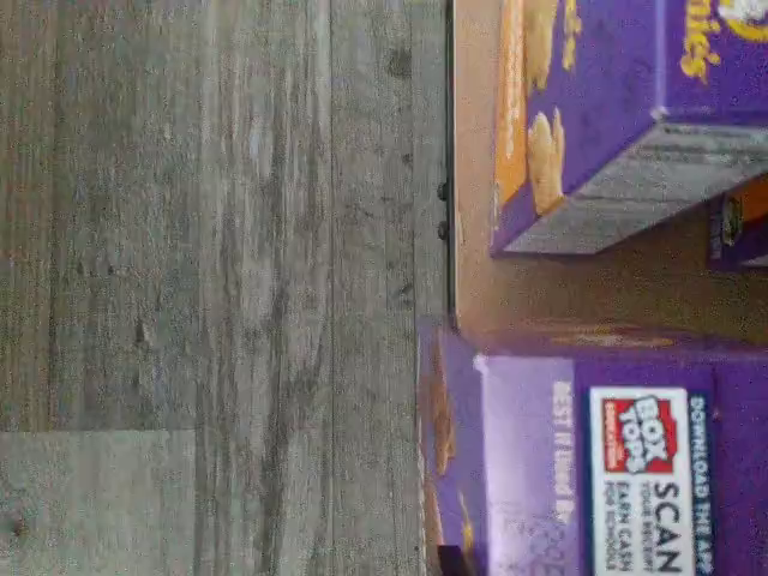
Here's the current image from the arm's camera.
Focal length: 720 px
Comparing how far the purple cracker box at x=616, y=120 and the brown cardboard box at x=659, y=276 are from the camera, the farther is the brown cardboard box.
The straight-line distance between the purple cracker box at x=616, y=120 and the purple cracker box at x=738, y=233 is 182 millimeters.
